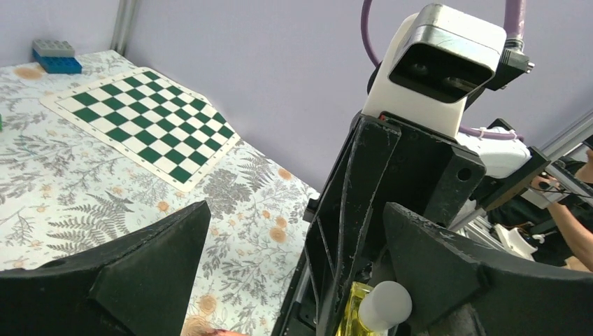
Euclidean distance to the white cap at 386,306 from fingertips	0.060 m.
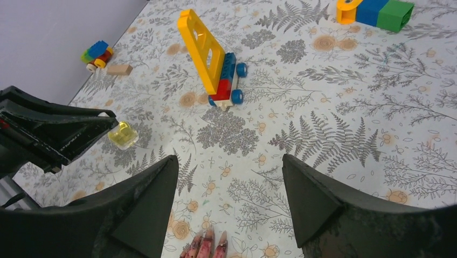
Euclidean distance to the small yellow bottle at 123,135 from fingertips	0.264 m.
